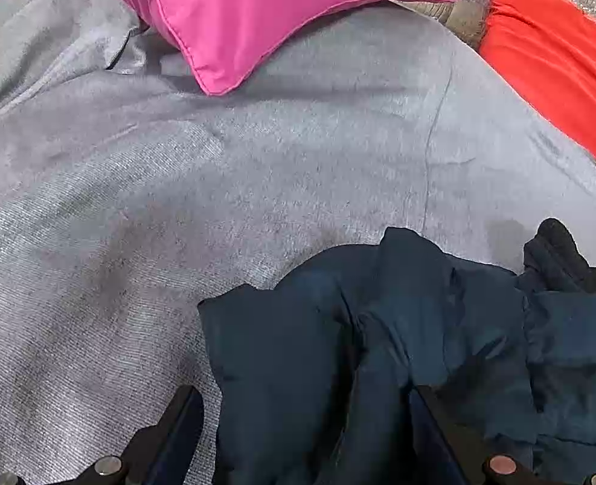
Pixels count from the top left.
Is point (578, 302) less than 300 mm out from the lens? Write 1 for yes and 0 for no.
1
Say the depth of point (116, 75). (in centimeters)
Maybe 28.2 cm.
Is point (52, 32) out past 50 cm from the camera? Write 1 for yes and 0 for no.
0
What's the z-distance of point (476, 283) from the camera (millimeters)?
I'd estimate 143 mm.
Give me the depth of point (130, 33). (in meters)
Depth: 0.291 m.
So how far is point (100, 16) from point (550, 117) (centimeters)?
Around 66.0 cm.
